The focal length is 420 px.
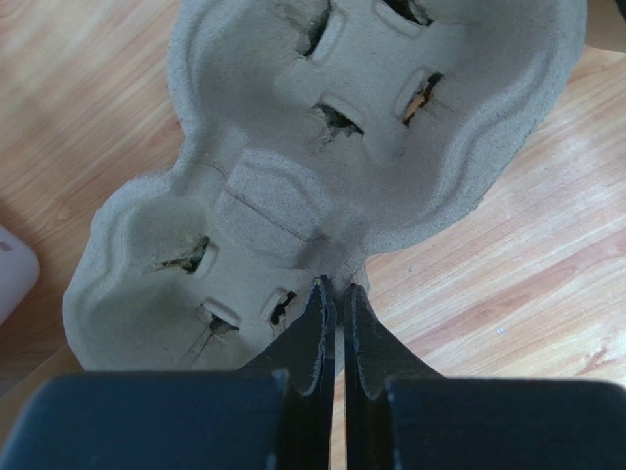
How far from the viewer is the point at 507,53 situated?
119 millimetres

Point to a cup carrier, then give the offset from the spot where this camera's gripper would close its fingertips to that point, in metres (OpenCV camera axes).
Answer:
(313,147), offset (-0.010, -0.052, 0.005)

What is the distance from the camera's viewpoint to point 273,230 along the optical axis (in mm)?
144

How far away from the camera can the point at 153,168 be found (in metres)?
0.23

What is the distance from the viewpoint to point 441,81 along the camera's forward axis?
141 mm

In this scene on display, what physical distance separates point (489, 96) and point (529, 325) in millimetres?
161

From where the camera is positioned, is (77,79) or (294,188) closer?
(294,188)

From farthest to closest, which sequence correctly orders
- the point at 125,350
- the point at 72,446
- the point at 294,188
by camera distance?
1. the point at 125,350
2. the point at 294,188
3. the point at 72,446

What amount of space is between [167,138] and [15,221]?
0.11 meters

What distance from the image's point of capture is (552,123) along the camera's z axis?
0.632 feet

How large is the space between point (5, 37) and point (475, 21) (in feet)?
0.72

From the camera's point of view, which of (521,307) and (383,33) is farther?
(521,307)

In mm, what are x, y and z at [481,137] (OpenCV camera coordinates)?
(49, -28, 120)

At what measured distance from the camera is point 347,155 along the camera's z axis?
154 mm

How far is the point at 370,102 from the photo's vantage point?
6.05 inches

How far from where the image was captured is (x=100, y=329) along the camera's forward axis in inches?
6.61

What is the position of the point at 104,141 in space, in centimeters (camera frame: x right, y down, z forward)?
(-10.8, -4.9, 22.8)

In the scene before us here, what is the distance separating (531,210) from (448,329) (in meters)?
0.08
